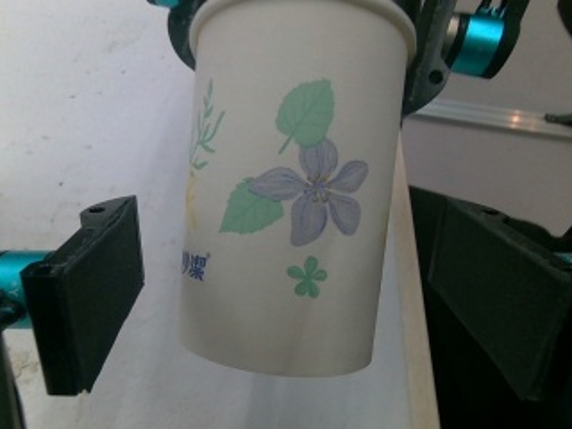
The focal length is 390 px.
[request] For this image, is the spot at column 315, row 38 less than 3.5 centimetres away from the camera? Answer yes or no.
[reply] no
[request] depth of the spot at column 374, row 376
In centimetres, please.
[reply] About 18.0 centimetres from the camera.
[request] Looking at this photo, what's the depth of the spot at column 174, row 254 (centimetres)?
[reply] 20.6 centimetres, roughly.
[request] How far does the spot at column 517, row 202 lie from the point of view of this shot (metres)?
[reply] About 1.024 metres.
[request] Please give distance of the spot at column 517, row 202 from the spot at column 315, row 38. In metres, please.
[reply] approx 1.098 metres
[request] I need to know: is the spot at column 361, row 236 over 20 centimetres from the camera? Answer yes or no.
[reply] no
